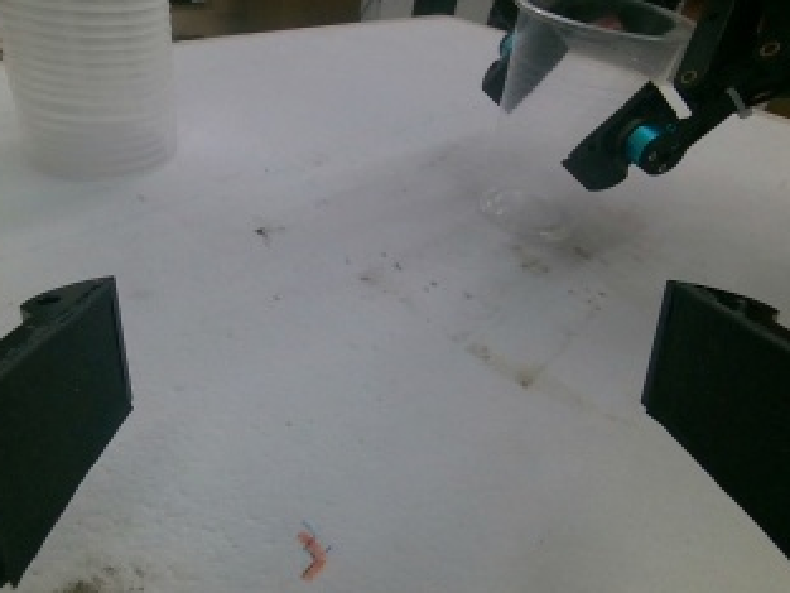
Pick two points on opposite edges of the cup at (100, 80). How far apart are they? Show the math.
Actual span ≈ 6.7 cm
Opposite edges: (10, 86), (171, 77)
Span in pixels = sqrt((171 - 10)^2 + (86 - 77)^2) = 161 px
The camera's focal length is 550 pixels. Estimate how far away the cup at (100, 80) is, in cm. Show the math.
Depth = focal length * actual span / span in pixels = 550 * 6.7 / 161 = 22.9 cm
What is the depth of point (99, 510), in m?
0.130
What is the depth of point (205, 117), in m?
0.322
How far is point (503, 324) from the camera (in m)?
0.204
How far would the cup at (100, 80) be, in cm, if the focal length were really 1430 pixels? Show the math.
Depth = focal length * actual span / span in pixels = 1430 * 6.7 / 161 = 59.5 cm
